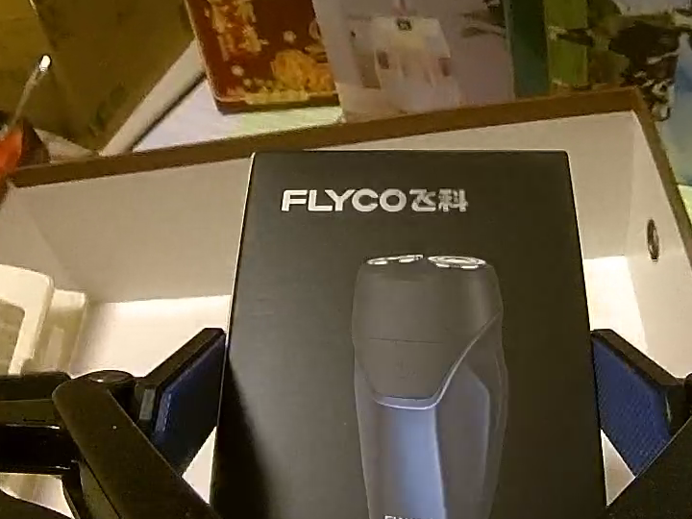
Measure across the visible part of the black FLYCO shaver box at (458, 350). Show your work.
Real size ≈ 6.8 cm
Edges: (230, 344), (589, 354)
Size in pixels = √((589 - 230)² + (354 - 344)²) = 359 px
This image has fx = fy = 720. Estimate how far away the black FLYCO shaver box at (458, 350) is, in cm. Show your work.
Distance from the camera = focal length · real size / size in pixels = 720 · 6.8 / 359 = 13.6 cm
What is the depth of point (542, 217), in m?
0.145
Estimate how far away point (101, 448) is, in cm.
7.3
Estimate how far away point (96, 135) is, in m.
1.133
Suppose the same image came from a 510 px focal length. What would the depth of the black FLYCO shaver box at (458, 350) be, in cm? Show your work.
Distance from the camera = focal length · real size / size in pixels = 510 · 6.8 / 359 = 9.7 cm
